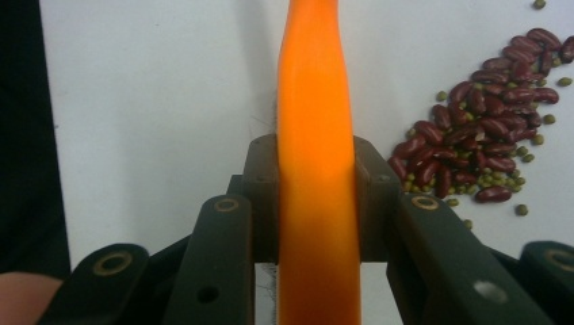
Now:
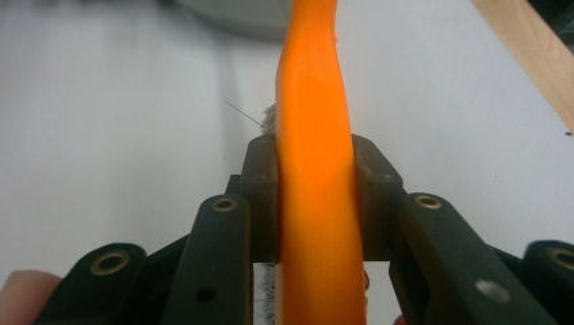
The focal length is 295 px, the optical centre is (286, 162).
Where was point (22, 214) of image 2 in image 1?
[193, 65]
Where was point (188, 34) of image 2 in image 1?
out of view
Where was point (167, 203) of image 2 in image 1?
[345, 39]
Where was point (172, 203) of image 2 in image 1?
[351, 39]
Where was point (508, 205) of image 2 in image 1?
out of view
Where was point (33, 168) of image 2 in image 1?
[185, 18]
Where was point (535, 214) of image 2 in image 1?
out of view
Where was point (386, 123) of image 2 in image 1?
out of view
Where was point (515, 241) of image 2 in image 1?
out of view
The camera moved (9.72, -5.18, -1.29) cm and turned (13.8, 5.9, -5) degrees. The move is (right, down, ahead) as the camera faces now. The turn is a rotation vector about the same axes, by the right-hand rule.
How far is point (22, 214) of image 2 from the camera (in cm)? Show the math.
Same point in image 1: (193, 65)
Lens distortion: small
Corrected for the turn = (193, 65) rotated by (-13.8, -5.9, 5) degrees = (170, 128)
Parallax in x = 170 − 22 = 148 px
Pixels from centre = 170 − 286 = -116 px
Depth = (focal length × move right − pixels from centre × move ahead) / parallax = (295 × 9.72 − (-116) × (-1.29)) / 148 = (2867.4 − 149.64) / 148 = 2717.76 / 148 = 18.4 cm
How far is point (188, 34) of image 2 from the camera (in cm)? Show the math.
Same point in image 1: out of view, so can't triangulate
Depth ≈ 26.1 cm
